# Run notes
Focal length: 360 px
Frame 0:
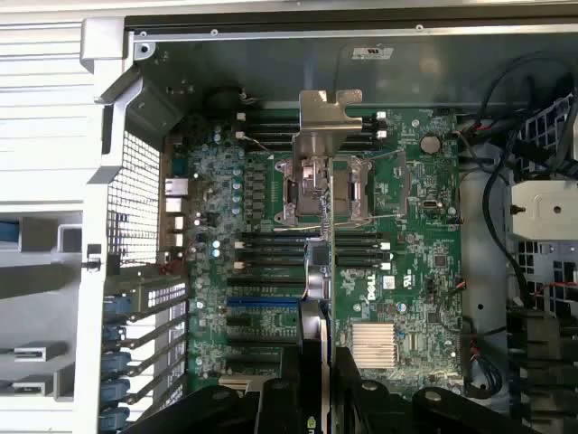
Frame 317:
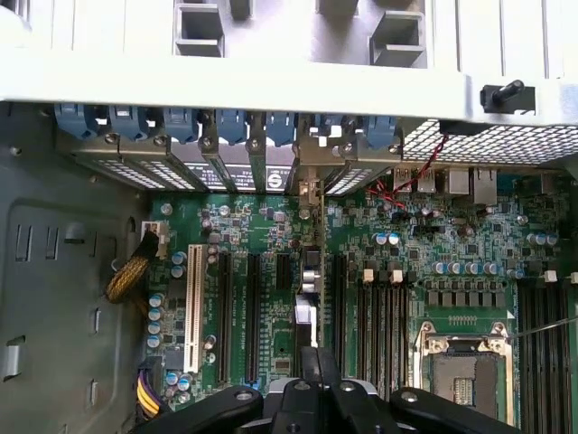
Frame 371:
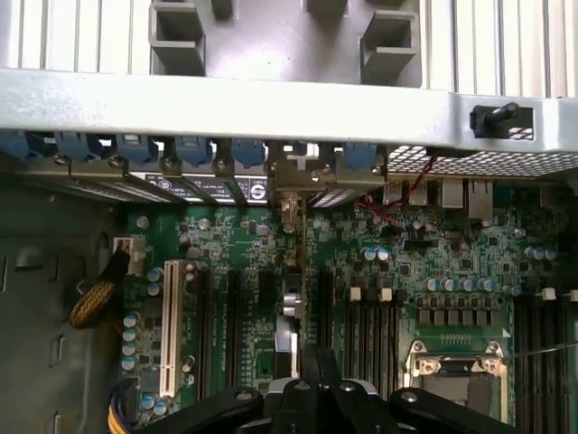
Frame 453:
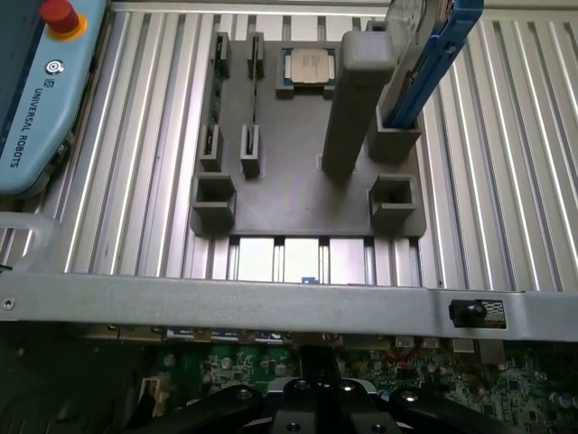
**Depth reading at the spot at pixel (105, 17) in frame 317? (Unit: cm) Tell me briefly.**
About 29.0 cm from the camera.

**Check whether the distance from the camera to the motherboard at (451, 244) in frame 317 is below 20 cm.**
Nope.

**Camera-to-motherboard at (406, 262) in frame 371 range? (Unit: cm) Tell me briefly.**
Somewhere near 25.3 cm.

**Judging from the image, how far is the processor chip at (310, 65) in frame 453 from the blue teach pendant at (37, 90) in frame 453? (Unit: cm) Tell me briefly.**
I'd say 25.7 cm.

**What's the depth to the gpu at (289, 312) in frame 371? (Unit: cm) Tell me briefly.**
Maybe 19.6 cm.

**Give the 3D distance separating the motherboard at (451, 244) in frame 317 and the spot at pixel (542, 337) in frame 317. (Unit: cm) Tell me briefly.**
Best guess: 9.9 cm.

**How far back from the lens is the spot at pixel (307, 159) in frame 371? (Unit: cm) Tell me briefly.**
Estimated at 14.1 cm.

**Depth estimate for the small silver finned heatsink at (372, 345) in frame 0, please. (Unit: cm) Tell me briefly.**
I'd say 35.6 cm.

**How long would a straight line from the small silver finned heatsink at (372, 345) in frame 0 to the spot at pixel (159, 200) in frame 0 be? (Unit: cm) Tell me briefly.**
Approximately 25.7 cm.

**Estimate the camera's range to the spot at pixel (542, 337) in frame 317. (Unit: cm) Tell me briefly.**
Depth: 26.7 cm.

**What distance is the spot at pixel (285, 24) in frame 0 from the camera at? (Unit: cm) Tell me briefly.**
I'd say 23.5 cm.

